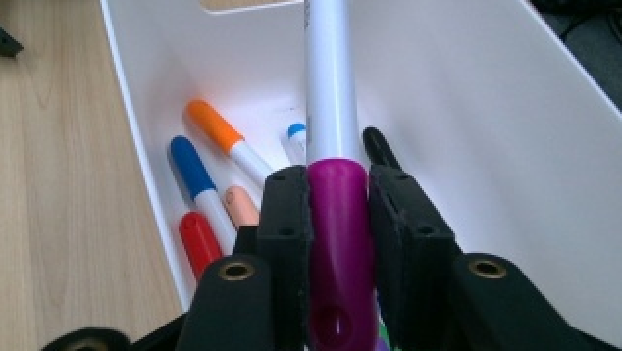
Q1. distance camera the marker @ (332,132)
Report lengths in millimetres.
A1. around 109 mm

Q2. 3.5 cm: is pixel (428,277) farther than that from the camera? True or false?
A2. true

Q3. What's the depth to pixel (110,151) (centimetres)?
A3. around 28.7 cm

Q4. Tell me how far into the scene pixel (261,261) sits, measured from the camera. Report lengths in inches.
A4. around 2.7 in

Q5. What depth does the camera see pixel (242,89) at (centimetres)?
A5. around 30.7 cm

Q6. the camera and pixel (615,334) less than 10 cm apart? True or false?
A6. false

